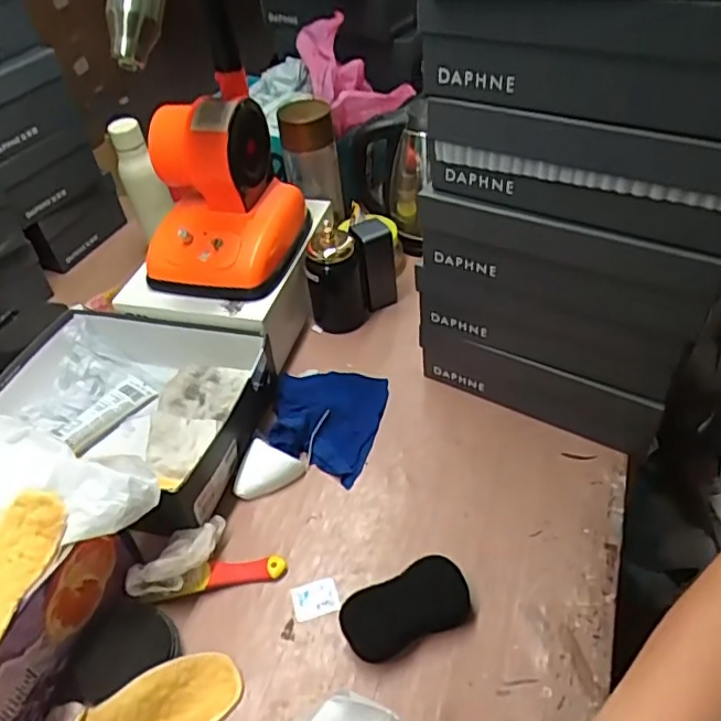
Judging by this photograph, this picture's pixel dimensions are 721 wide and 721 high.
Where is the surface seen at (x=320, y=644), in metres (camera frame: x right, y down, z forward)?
(-0.040, 0.280, 0.643)

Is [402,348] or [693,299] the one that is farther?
[402,348]

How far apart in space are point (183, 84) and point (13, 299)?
1.382ft

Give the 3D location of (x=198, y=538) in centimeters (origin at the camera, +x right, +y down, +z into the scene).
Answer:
(-17.0, 18.8, 68.8)

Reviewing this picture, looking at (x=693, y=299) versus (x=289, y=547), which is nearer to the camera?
(x=693, y=299)

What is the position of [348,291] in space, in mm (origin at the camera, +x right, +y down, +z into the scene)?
(-17, -99, 937)

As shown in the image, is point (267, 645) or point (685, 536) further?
point (685, 536)

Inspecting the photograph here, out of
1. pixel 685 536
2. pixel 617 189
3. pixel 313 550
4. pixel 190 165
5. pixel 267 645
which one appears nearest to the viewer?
pixel 617 189

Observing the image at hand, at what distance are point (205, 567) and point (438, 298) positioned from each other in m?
0.40

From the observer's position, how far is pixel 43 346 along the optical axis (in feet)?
2.74

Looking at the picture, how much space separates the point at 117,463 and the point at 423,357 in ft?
1.34

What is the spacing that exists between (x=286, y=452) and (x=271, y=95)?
2.356 feet

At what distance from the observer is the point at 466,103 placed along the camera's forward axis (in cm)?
59.4

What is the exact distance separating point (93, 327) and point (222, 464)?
302 mm

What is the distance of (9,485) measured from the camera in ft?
1.96

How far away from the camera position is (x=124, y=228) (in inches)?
47.52

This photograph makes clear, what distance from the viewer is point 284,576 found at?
2.286 ft

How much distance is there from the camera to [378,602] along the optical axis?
636 millimetres

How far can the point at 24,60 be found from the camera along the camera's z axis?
37.14 inches

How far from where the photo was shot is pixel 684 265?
576 mm

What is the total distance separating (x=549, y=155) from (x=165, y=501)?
501mm

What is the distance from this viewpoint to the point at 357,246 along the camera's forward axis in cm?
89.8

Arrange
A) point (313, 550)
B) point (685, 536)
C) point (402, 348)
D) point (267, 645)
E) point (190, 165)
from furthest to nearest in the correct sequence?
point (685, 536)
point (402, 348)
point (190, 165)
point (313, 550)
point (267, 645)
